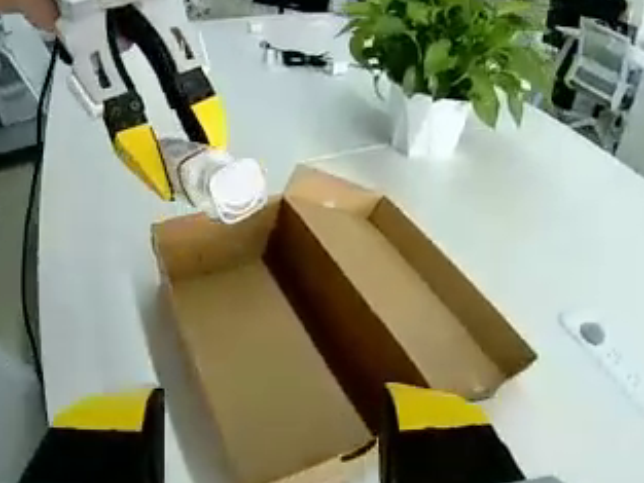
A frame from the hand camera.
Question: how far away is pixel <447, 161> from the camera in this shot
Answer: 30.5 in.

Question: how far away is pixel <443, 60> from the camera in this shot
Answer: 22.7 in.

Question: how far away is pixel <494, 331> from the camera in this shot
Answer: 17.3 in.

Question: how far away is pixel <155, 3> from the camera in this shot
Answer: 9.3 in.

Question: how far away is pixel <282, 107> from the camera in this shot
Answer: 35.3 in.

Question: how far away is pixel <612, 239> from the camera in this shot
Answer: 25.0 in.

